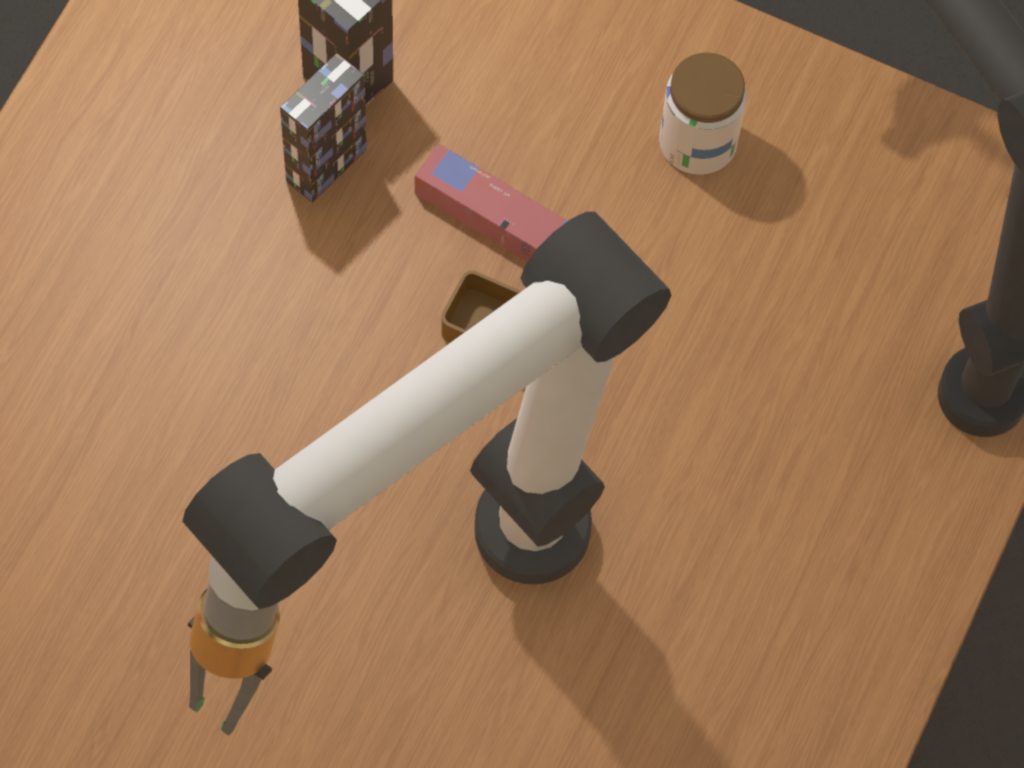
Input: I'd like the distance from the camera to point (x=460, y=325). Answer in metres.
Output: 3.28
Input: I'd like the distance from the camera to the box seen at (x=324, y=127). Answer in metres.
Output: 3.22
Input: I'd like the distance from the camera to point (x=450, y=450). Answer in metres.
Output: 3.23
Input: I'd like the distance from the camera to point (x=775, y=6). Answer in metres.
Output: 4.26
